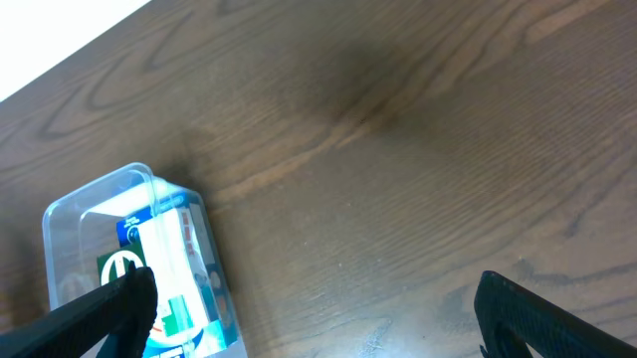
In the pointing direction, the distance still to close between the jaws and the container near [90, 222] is 8.8 in.
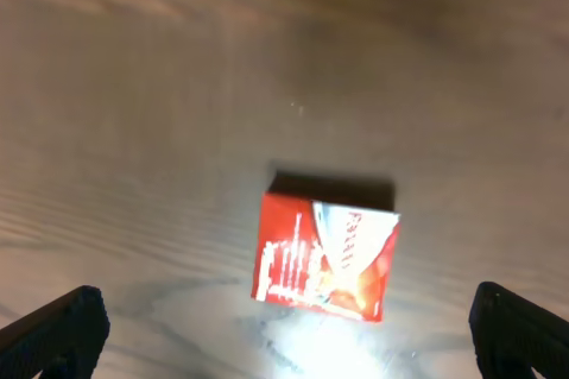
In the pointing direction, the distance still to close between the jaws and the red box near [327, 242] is 4.9 in.
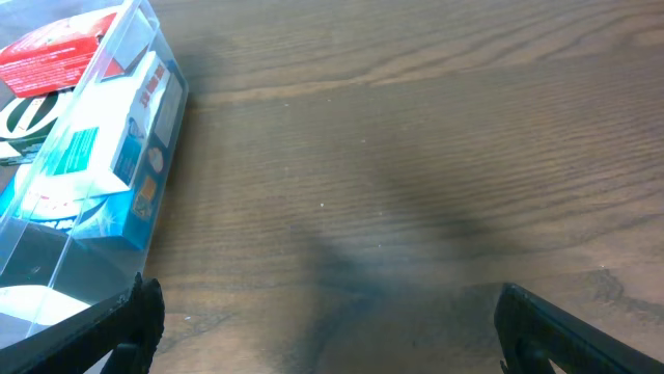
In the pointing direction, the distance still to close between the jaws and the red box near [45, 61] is 6.7 in.
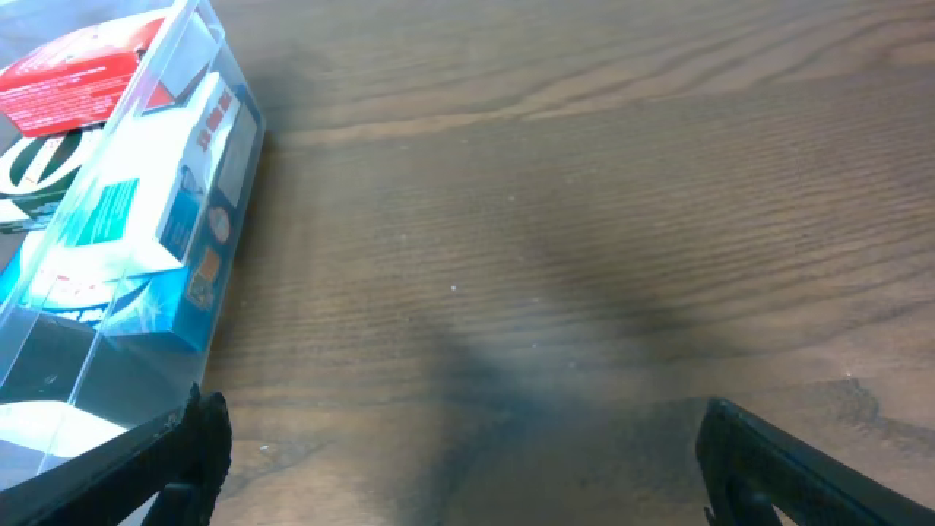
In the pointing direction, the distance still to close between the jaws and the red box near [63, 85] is 6.6 in.
